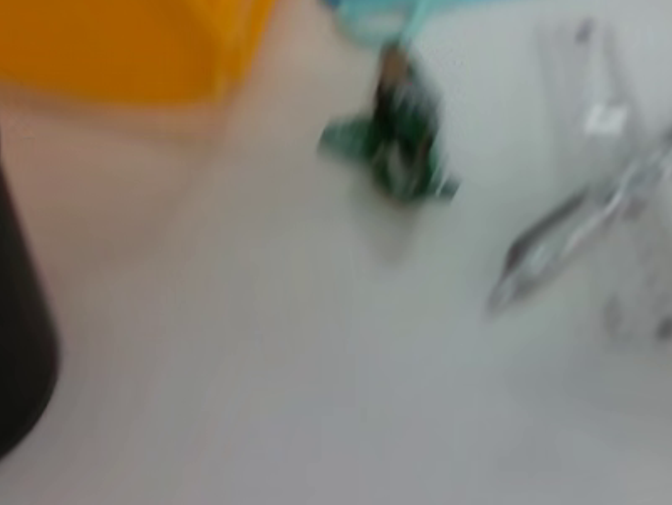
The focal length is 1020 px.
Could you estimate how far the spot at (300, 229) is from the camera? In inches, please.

Its depth is about 13.5in.

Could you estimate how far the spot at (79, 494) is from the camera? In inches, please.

Its depth is about 11.3in.

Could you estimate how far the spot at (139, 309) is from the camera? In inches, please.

Its depth is about 12.7in.

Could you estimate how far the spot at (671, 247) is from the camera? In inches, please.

Its depth is about 13.9in.

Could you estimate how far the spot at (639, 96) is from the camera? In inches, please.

Its depth is about 15.4in.

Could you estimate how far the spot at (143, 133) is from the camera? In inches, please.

Its depth is about 14.2in.

